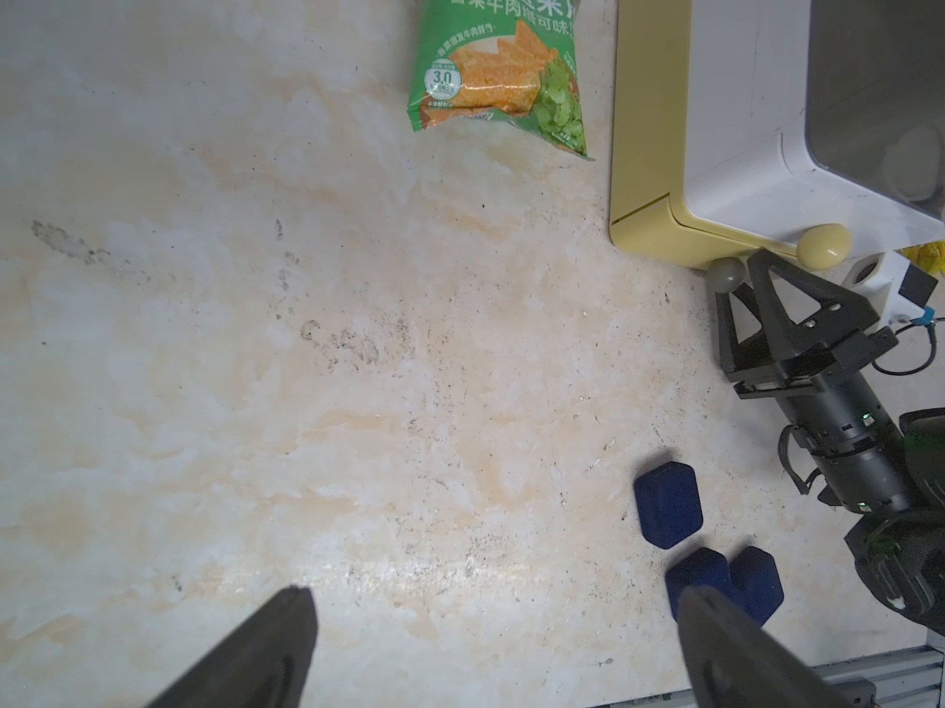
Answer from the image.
Operator: Shift the hand to face the yellow knob: how much over and up or down? In centimetres, please.
Robot: Just 22.6cm right and 4.4cm up.
Operator: Quick check: fingertips to the yellow knob, along the approach axis, how far? In centimetres, please.
Robot: About 20.7cm, forward only.
